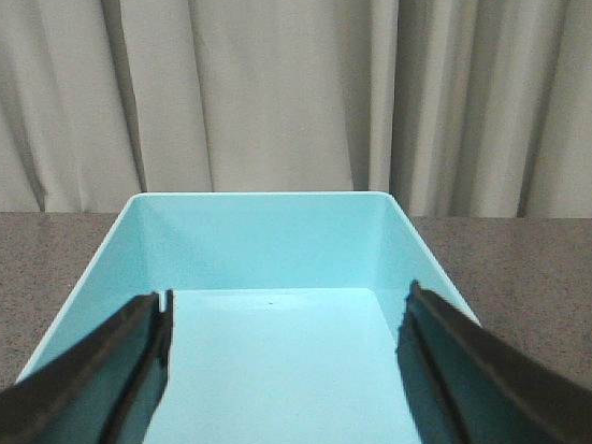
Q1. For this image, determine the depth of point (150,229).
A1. roughly 19.1in

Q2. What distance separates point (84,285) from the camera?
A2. roughly 13.2in

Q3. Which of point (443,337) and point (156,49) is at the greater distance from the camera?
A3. point (156,49)

